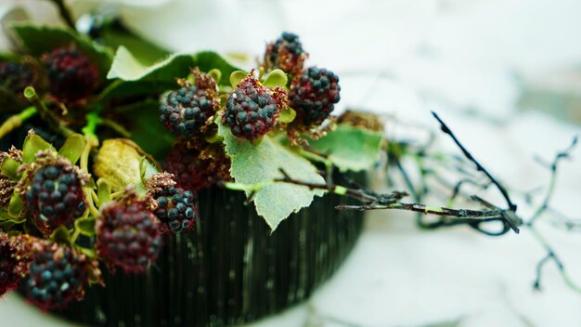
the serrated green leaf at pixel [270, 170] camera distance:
30 centimeters
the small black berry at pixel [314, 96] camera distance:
29 centimeters
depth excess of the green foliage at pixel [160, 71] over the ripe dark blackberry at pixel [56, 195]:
6 centimeters
